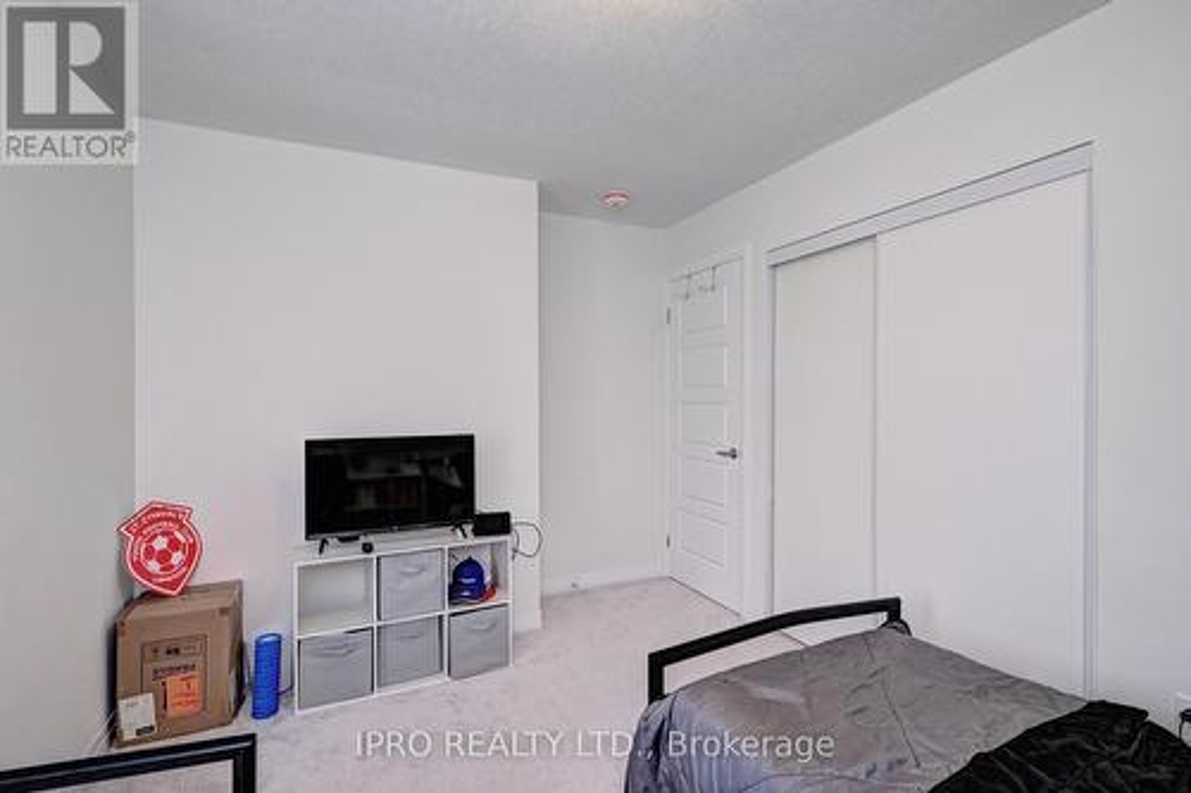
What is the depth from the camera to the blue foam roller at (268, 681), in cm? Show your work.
Edges: (268, 632), (264, 719)
Physical size across the view ≈ 37.6 cm
Size in the image = sqrt((268 - 264)^2 + (719 - 632)^2) = 87 px
Focal length ≈ 540 px
Distance from the camera = focal length * physical size / size in the image = 540 * 37.6 / 87 = 233.4 cm
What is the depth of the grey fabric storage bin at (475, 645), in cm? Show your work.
Edges: (480, 607), (479, 674)
Physical size across the view ≈ 33.7 cm
Size in the image = sqrt((480 - 479)^2 + (674 - 607)^2) = 67 px
Distance from the camera = focal length * physical size / size in the image = 540 * 33.7 / 67 = 271.6 cm
